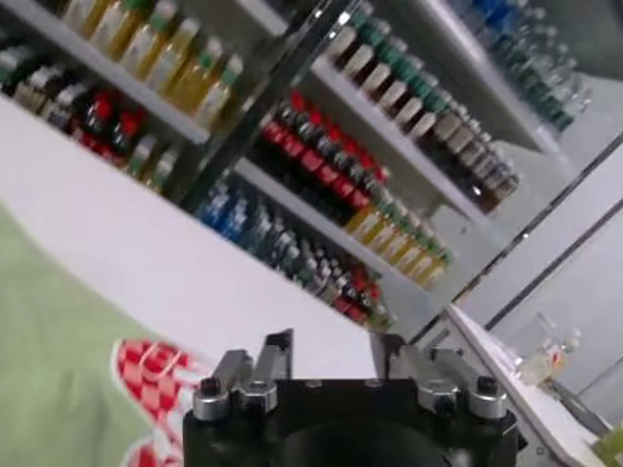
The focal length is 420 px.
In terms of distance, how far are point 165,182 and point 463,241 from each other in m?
1.103

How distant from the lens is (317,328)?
533mm

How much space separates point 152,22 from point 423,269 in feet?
3.801

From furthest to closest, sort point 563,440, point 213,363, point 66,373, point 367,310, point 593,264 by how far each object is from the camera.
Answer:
point 593,264 > point 367,310 > point 563,440 > point 213,363 > point 66,373

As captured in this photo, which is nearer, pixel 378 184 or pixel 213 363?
pixel 213 363

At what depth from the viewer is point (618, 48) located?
1.350m

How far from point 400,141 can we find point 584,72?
875mm

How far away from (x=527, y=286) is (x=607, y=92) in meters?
1.289

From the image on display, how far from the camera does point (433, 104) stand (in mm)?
1318

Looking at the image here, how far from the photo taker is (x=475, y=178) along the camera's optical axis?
57.77 inches

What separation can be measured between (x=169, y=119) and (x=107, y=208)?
2.580ft

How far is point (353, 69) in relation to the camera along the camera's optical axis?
1.217m

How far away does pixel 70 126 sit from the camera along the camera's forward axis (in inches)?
43.00

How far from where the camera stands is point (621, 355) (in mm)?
2729

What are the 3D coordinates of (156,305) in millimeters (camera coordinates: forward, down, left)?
(354, 61, 132)

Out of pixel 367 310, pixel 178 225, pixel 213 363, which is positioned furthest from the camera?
pixel 367 310

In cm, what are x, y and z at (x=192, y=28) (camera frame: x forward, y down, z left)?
(108.3, -53.2, 31.1)

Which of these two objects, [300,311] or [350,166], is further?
[350,166]

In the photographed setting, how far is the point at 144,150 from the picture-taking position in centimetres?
116.4

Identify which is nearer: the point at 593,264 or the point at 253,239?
the point at 253,239

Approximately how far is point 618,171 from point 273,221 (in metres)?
2.075

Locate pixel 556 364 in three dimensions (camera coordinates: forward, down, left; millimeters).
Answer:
(1254, 401, -747)

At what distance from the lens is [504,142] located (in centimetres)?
174.1
